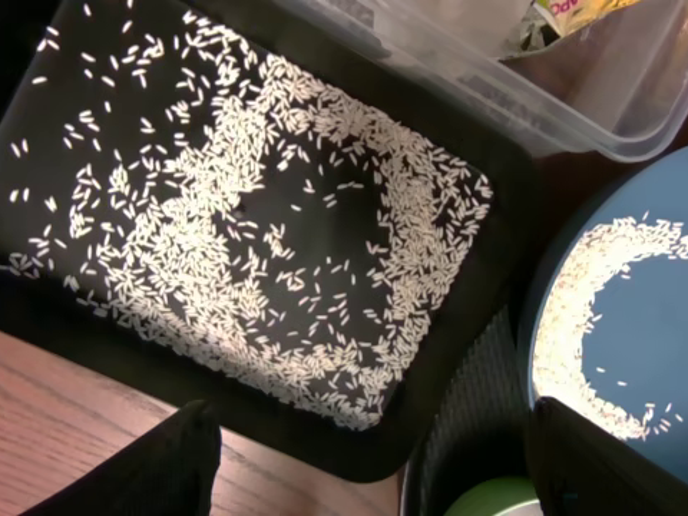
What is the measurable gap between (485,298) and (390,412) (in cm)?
8.5

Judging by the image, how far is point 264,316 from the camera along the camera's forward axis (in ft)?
0.854

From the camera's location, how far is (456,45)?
16.4 cm

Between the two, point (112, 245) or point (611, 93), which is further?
point (112, 245)

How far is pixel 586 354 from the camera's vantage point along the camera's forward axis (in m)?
0.263

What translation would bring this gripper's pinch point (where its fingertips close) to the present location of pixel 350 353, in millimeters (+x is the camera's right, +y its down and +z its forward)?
(-2, 20, 169)

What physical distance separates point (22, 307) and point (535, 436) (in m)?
0.252

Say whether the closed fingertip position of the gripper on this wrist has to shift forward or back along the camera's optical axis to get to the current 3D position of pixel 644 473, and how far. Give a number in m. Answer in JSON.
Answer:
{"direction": "back", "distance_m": 0.034}

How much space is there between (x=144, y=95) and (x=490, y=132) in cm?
18.0

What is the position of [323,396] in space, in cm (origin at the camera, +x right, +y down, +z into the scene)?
(-1.1, 7.8, 26.5)

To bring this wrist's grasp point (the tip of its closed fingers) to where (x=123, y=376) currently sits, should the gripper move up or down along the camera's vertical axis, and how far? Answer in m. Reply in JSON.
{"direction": "down", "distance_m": 0.024}

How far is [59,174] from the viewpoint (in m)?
0.249

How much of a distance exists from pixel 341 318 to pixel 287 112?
11.7 centimetres

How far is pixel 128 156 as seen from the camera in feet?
0.821

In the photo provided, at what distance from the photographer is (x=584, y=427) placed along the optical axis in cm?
7.5

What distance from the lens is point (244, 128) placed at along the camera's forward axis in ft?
0.828

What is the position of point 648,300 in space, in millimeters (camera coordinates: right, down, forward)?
(182, 25, 265)

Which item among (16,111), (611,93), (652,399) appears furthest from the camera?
(652,399)

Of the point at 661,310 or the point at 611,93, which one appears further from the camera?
the point at 661,310

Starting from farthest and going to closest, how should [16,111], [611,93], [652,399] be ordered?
1. [652,399]
2. [16,111]
3. [611,93]

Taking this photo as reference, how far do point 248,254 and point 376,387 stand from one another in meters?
0.104

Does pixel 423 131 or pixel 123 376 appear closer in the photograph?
pixel 123 376

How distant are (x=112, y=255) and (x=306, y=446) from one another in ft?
0.468

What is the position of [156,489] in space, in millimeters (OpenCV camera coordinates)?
(-29, 36, 74)

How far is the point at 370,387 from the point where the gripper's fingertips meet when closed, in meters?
0.176

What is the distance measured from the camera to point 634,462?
6.4 cm

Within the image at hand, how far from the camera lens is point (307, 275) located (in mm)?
260
